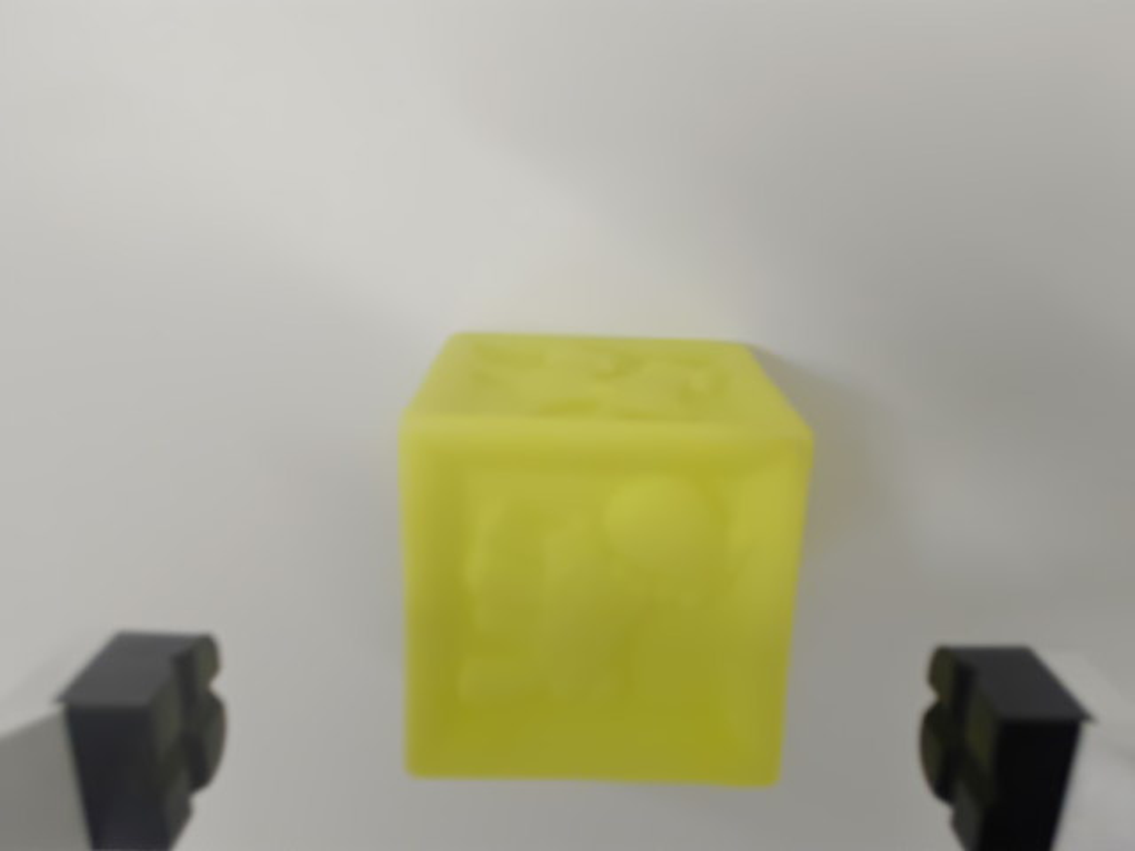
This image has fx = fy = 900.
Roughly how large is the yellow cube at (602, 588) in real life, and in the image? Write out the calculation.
Actual size ≈ 7.1 cm
Endpoints: (597, 776), (609, 339)
Size in the image = √((609 − 597)² + (776 − 339)²) = 437 px
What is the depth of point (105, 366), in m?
0.166
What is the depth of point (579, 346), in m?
0.156
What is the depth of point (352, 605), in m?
0.178
